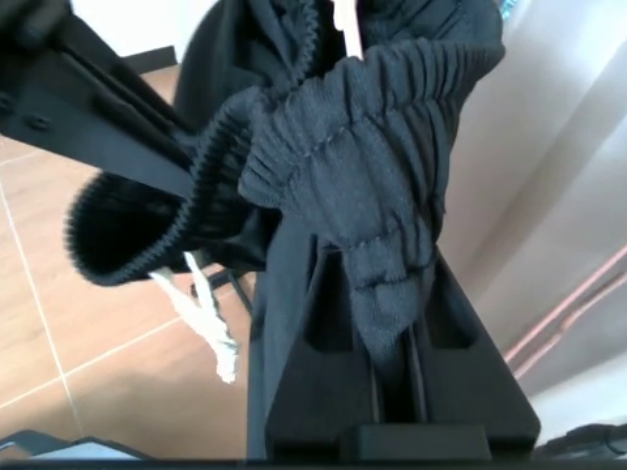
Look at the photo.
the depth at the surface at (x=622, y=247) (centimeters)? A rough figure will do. About 50 cm.
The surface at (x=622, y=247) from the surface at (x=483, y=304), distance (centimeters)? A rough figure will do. About 28 cm.
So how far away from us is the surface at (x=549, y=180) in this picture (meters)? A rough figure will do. About 0.56 m.
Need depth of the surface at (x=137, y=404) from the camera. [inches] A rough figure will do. About 44 in.
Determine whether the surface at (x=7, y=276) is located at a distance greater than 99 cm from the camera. Yes.
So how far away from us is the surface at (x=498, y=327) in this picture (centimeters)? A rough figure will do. About 80 cm.
